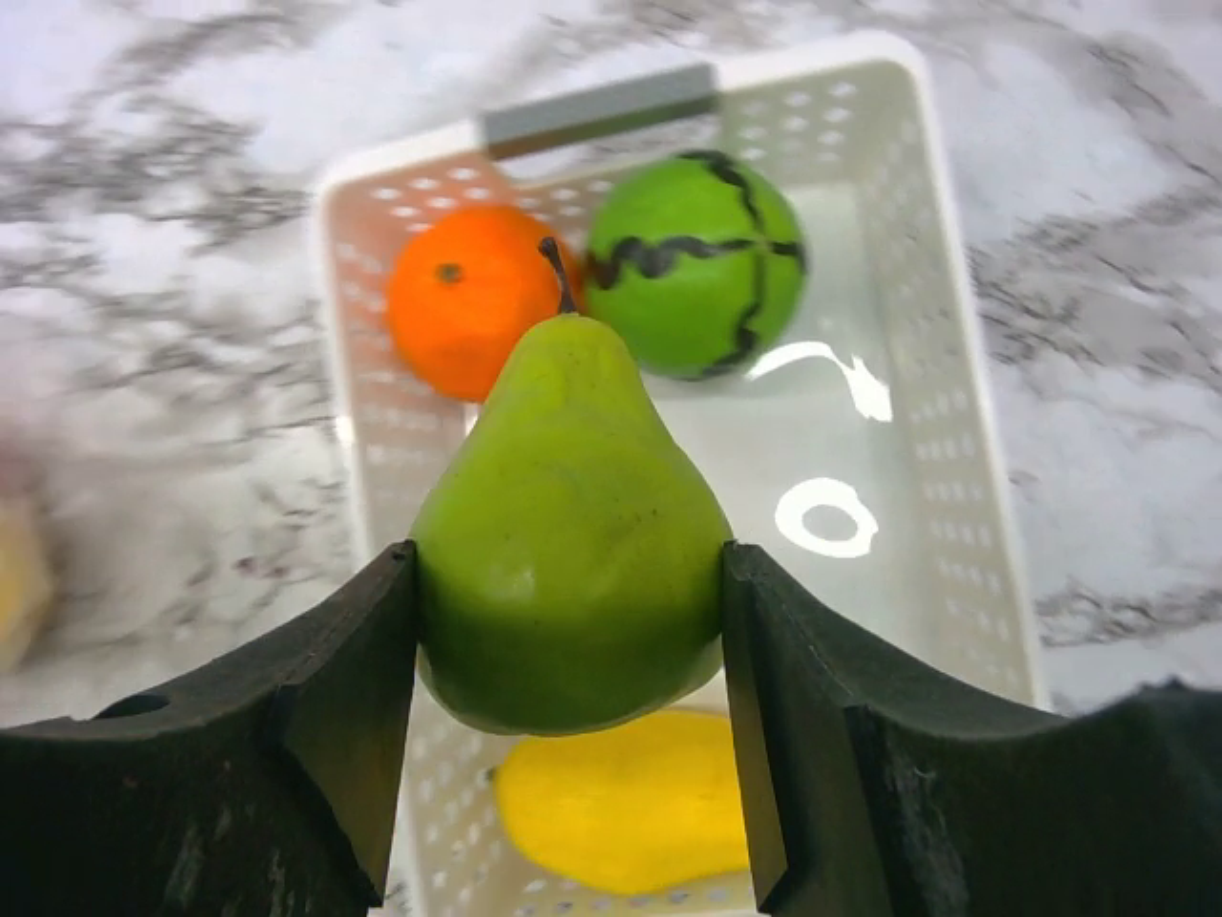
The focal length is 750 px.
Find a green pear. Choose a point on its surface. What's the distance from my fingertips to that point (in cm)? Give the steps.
Where the fingertips would meet: pixel (587, 562), depth ≈ 14.9 cm
Green pear: pixel (569, 533), depth ≈ 12.8 cm
Forward = object depth - fingertip depth = 12.8 - 14.9 = -2.1 cm
Right of the fingertips ≈ -0.2 cm
Down from the fingertips ≈ -0.8 cm
Distance = √(forward² + right² + down²) = √((-2.1)² + (-0.2)² + (-0.8)²) = 2.3 cm
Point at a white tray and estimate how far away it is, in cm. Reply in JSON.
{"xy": [860, 419], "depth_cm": 30.6}
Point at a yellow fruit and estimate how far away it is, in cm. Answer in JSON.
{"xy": [631, 810], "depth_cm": 26.6}
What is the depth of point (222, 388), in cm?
35.2
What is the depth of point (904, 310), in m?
0.279
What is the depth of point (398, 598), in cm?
11.5
